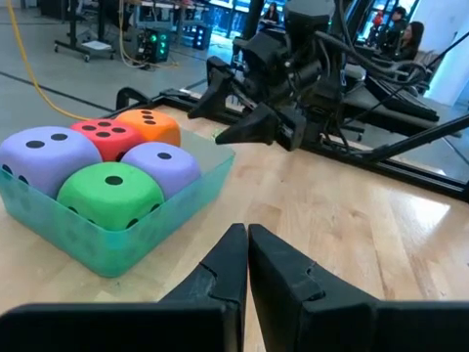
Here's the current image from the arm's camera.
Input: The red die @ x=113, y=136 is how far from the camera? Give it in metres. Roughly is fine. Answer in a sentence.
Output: The range from the camera to the red die @ x=113, y=136 is 0.38 m.
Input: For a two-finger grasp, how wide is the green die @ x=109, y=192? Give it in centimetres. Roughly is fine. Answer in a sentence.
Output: A grasp on the green die @ x=109, y=192 requires a jaw opening of about 8 cm.
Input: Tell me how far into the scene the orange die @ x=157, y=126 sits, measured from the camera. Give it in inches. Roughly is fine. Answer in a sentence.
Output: The estimated depth of the orange die @ x=157, y=126 from the camera is 17 in.
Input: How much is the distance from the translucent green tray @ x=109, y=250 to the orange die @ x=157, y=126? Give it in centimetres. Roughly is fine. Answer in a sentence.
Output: From the translucent green tray @ x=109, y=250 to the orange die @ x=157, y=126 it is 21 cm.
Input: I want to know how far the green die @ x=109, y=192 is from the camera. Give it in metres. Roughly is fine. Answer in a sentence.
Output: From where the picture was taken, the green die @ x=109, y=192 is about 0.29 m away.
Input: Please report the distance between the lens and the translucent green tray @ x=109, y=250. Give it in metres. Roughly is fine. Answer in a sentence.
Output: From the viewpoint of this photo, the translucent green tray @ x=109, y=250 is 0.29 m away.
